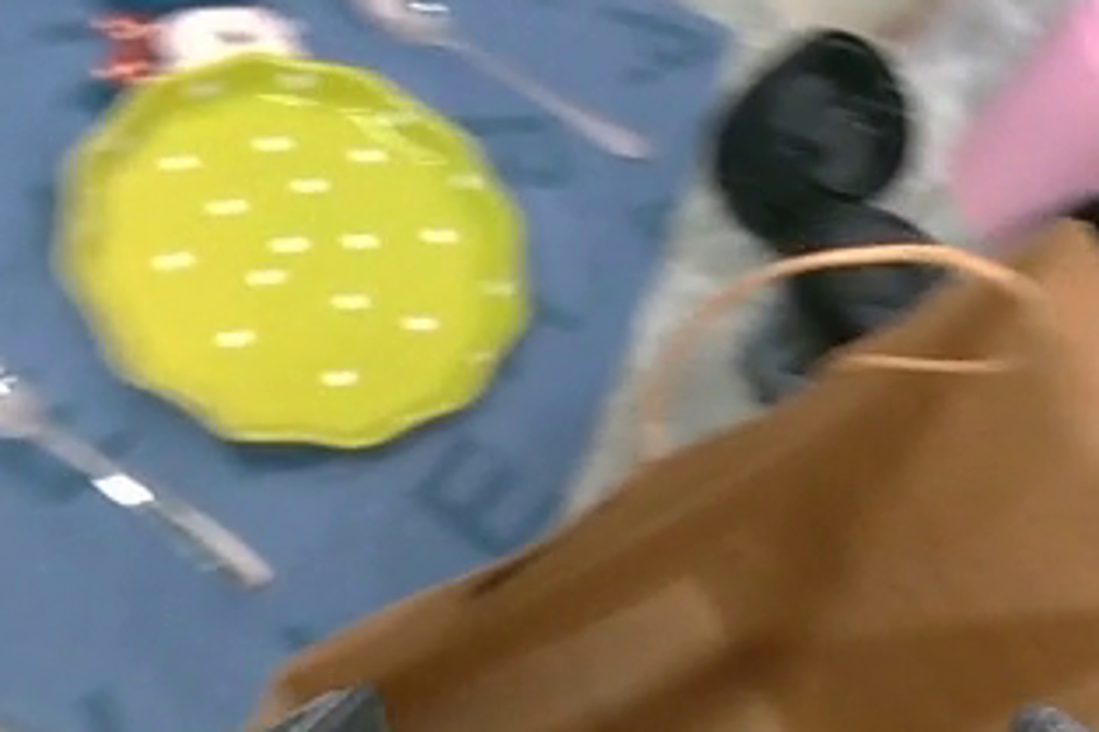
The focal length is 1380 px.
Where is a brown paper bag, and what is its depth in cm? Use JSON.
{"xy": [736, 695], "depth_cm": 64.1}
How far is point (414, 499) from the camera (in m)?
0.610
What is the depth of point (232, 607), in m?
0.562
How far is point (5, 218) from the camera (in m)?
0.574
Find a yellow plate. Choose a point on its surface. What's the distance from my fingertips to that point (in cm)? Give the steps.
Where the fingertips would meet: at (690, 729), depth ≈ 14.9 cm
Yellow plate: at (285, 243), depth ≈ 61.6 cm
Forward = object depth - fingertip depth = 61.6 - 14.9 = 46.7 cm
Right of the fingertips ≈ -20.1 cm
Down from the fingertips ≈ -16.3 cm
Distance = √(forward² + right² + down²) = √(46.7² + (-20.1)² + (-16.3)²) = 53.4 cm
